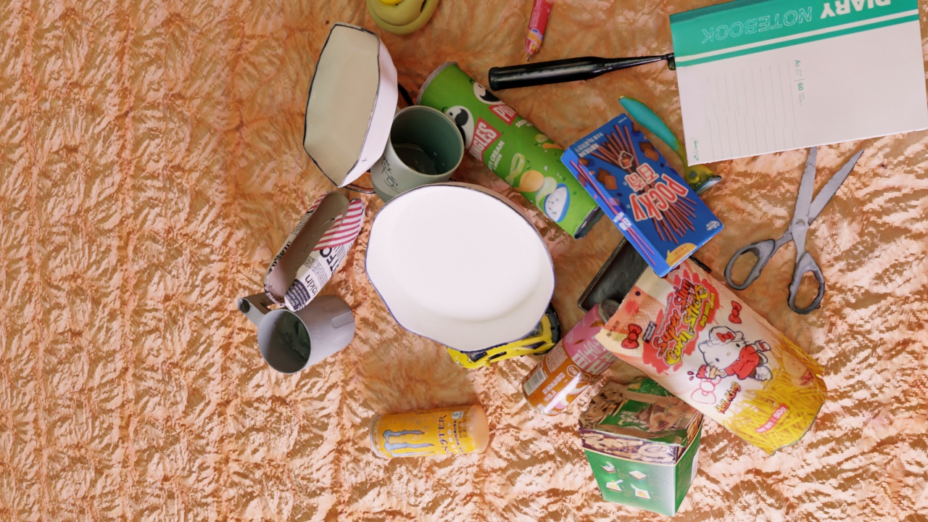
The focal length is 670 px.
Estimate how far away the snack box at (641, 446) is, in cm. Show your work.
Edges: (643, 377), (644, 509)
Real size parallel to the image plane ≈ 14.0 cm
Size in pixels = √((644 − 643)² + (509 − 377)²) = 132 px
Distance = focal length × real size ÷ size in pixels = 670 × 14.0 ÷ 132 = 71.1 cm
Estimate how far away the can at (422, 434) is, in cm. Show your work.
Edges: (370, 438), (488, 427)
Real size parallel to the image plane ≈ 15.0 cm
Size in pixels = √((488 − 370)² + (438 − 427)²) = 119 px
Distance = focal length × real size ÷ size in pixels = 670 × 15.0 ÷ 119 = 84.5 cm
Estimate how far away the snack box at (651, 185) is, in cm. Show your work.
Edges: (592, 131), (693, 252)
Real size parallel to the image plane ≈ 15.9 cm
Size in pixels = √((693 − 592)² + (252 − 131)²) = 158 px
Distance = focal length × real size ÷ size in pixels = 670 × 15.9 ÷ 158 = 67.4 cm
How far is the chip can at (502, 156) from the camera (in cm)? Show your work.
Edges: (427, 79), (600, 218)
Real size parallel to the image plane ≈ 24.3 cm
Size in pixels = √((600 − 427)² + (218 − 79)²) = 222 px
Distance = focal length × real size ÷ size in pixels = 670 × 24.3 ÷ 222 = 73.3 cm
